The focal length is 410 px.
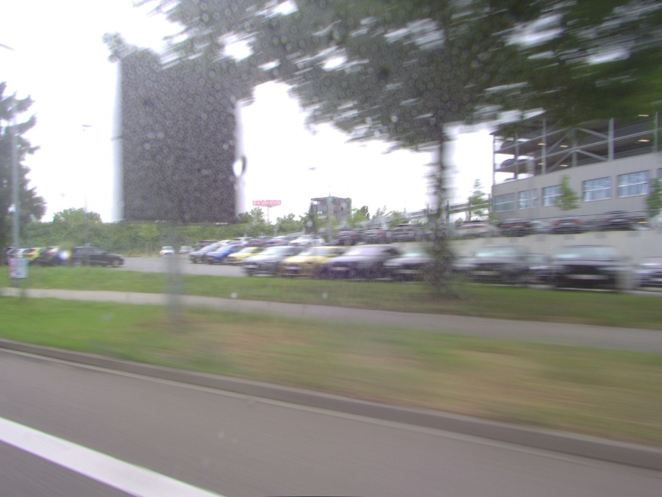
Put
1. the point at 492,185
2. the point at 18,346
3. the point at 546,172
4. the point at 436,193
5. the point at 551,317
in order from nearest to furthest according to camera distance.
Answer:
1. the point at 18,346
2. the point at 551,317
3. the point at 436,193
4. the point at 546,172
5. the point at 492,185

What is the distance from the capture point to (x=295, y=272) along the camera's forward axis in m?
16.5

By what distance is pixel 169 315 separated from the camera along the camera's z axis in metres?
7.83

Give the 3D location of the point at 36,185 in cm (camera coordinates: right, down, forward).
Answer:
(-1868, -386, 2492)

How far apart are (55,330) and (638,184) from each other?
2681 inches

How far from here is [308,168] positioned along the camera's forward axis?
1521 centimetres

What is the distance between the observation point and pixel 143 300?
38.7ft

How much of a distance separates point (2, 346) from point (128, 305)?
11.8 feet

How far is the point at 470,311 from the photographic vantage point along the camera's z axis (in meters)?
8.73

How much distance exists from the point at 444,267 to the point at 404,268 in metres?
3.89

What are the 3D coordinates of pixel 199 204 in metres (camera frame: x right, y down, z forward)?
(-2.49, -0.81, 7.59)

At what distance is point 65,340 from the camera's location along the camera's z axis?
6319mm

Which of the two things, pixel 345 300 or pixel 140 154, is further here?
pixel 345 300

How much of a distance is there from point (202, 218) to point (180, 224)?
0.43 meters

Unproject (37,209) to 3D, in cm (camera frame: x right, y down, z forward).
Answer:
(-1980, -255, 2643)

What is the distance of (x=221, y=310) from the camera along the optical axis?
9159mm

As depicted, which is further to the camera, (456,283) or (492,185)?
(492,185)

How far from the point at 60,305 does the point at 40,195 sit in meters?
21.1

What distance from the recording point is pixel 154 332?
6.82 meters

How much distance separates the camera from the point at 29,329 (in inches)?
285

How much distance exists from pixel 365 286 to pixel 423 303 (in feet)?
8.79

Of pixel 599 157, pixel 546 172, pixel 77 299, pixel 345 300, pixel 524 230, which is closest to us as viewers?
pixel 345 300

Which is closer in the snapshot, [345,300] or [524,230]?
[345,300]
